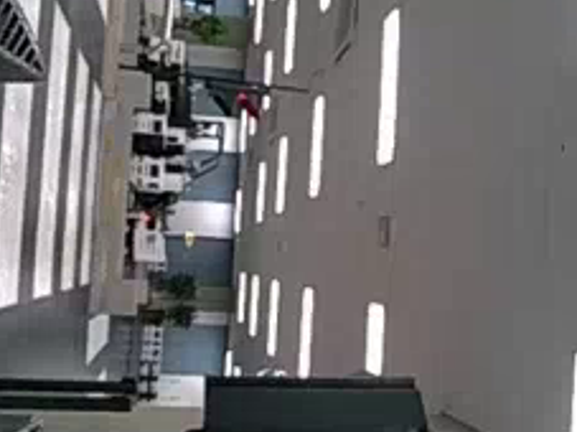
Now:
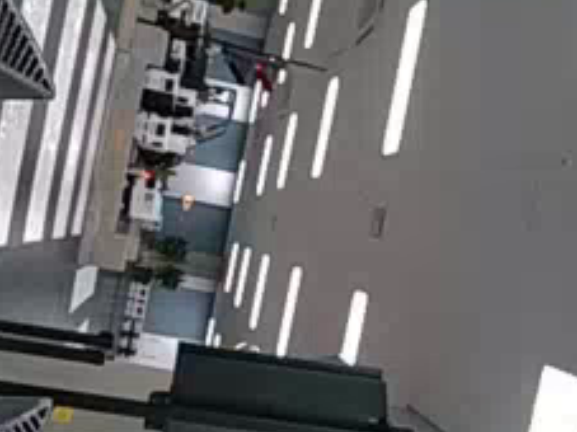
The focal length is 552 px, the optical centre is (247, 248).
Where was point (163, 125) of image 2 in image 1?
[157, 166]
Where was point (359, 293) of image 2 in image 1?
[375, 306]
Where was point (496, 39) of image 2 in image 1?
[475, 36]
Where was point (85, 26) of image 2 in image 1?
[69, 79]
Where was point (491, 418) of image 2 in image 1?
[532, 413]
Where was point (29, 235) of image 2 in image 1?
[38, 290]
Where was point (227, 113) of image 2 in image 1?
[217, 145]
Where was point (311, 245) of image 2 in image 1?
[320, 265]
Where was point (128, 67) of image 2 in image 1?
[116, 114]
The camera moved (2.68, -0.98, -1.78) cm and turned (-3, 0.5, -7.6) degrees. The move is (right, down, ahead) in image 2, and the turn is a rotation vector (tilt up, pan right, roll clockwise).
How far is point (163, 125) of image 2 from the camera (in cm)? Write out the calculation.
Same point in image 1: (157, 166)
Lens distortion: small
Corrected for the turn = (157, 166) rotated by (3, -0.5, 7.6) degrees = (165, 124)
Parallax in x = 165 - 163 = 2 px, too small to triangulate
Depth by eye: about 875.6 cm
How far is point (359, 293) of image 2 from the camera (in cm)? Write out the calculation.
Same point in image 1: (375, 306)
Lens distortion: small
Corrected for the turn = (375, 306) rotated by (3, -0.5, 7.6) degrees = (363, 293)
Parallax in x = 363 - 359 = 4 px, too small to triangulate
Depth by eye: about 451.6 cm
